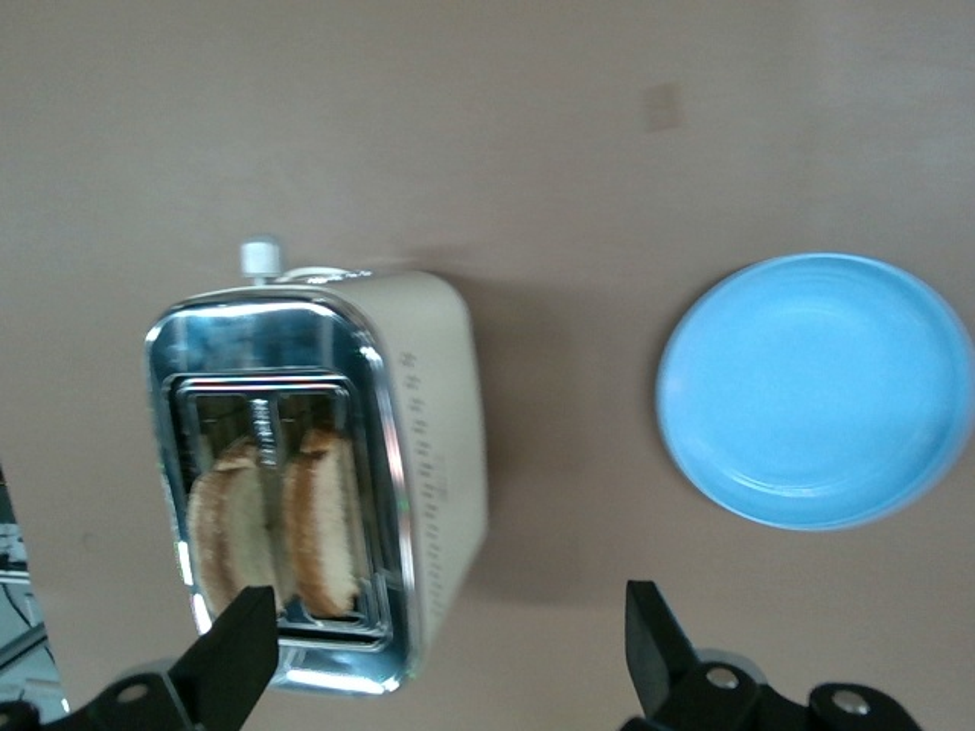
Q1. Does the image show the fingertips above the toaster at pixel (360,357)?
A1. No.

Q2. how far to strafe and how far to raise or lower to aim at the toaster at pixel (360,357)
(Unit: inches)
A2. Left: 2.3 inches, up: 2.3 inches.

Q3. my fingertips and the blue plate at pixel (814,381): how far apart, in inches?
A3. 13.9 inches.

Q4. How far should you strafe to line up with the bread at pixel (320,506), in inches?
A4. Left: 3.0 inches.

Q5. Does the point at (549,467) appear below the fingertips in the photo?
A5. No.

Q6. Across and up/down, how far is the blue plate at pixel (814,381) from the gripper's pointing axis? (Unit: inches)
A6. Right: 9.4 inches, up: 1.3 inches.

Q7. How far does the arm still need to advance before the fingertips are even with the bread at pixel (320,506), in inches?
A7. 5.2 inches.

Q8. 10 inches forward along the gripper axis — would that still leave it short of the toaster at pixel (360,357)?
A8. No.

